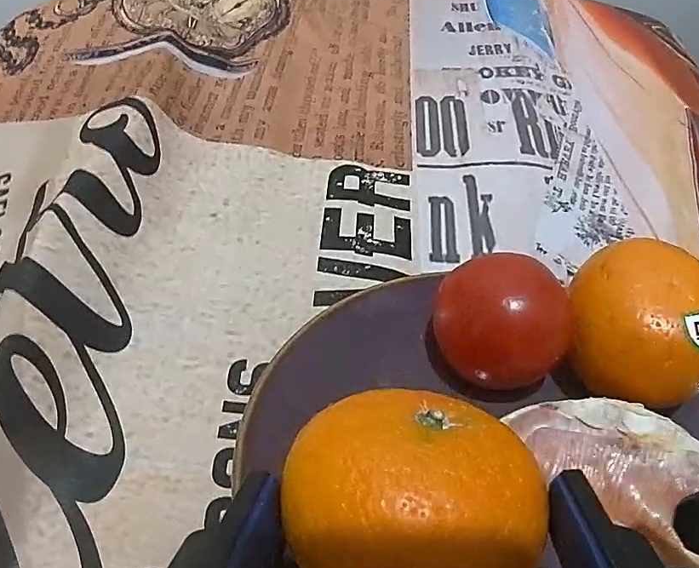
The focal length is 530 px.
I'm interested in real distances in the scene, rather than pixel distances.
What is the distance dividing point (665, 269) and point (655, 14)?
1.437 metres

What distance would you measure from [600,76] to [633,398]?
26.7cm

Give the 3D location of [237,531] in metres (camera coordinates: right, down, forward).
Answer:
(-0.022, 0.045, 0.088)

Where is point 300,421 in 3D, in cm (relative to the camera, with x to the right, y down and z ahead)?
(-1.5, 4.1, 15.3)

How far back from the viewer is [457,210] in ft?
0.835

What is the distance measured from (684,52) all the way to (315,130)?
0.384m

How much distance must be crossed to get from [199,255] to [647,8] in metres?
1.465

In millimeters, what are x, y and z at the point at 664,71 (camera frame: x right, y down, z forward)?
(243, -179, 340)

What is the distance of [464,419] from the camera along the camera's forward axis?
4.38 inches

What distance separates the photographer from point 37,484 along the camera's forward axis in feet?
0.456

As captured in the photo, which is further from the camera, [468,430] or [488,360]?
[488,360]

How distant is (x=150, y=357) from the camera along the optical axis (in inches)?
7.20

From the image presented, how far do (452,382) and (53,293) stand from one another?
0.150 m

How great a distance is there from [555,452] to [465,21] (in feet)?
1.116

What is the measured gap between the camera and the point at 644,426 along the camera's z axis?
5.77 inches

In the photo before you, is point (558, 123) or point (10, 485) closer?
point (10, 485)

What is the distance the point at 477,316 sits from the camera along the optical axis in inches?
6.51

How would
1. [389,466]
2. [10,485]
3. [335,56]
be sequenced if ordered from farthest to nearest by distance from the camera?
[335,56] → [10,485] → [389,466]

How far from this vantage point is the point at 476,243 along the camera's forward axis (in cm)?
24.1

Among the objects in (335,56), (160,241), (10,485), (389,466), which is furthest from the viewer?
(335,56)

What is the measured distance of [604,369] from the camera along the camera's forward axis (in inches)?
6.46

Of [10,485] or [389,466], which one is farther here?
[10,485]

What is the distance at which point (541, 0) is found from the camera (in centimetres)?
38.1
